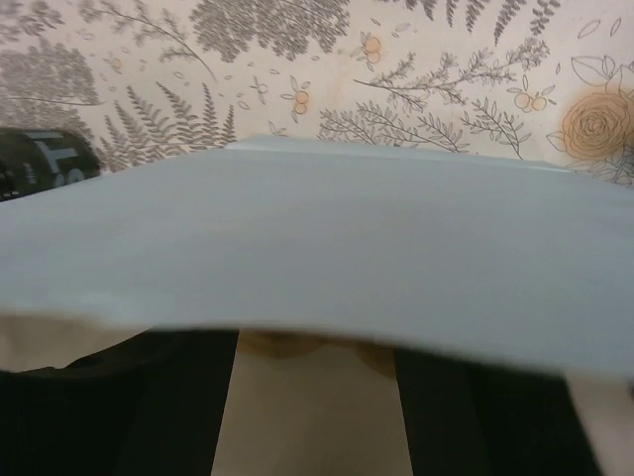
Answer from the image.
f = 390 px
Estimate how far from the lens point x=431, y=63 is.
[A] 26 cm [B] 51 cm
-> A
What's the depth of point x=31, y=399 in this frame?
[A] 4 cm [B] 8 cm
-> A
Do you think point x=525, y=79 or point x=52, y=153 is closer to the camera?
[A] point x=52, y=153 [B] point x=525, y=79
-> B
Which is the more faraway one, point x=490, y=90 or point x=120, y=53?
[A] point x=120, y=53 [B] point x=490, y=90
-> A
